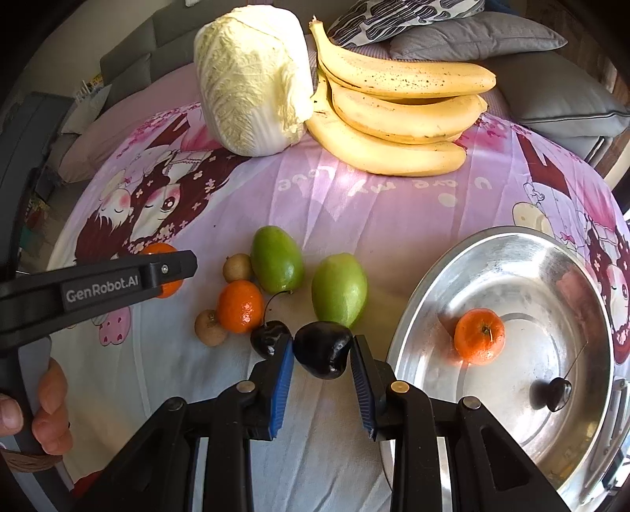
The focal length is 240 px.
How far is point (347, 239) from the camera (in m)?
0.187
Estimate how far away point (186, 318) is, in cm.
18.1
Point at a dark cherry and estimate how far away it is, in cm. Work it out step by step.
Location: (322, 351)
Opposite edges: (293, 342), (347, 355)
Span in the image = √((347 − 293)² + (355 − 342)²) = 56 px
Real span ≈ 2.6 cm
Depth = focal length × real span ÷ span in the image = 240 × 2.6 ÷ 56 = 11.1 cm
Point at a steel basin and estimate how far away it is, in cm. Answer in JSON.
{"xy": [425, 284], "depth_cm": 13.4}
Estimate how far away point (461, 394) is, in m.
0.132
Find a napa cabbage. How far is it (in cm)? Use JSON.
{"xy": [252, 79], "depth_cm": 13.2}
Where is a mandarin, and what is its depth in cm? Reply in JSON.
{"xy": [479, 336], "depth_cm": 12.1}
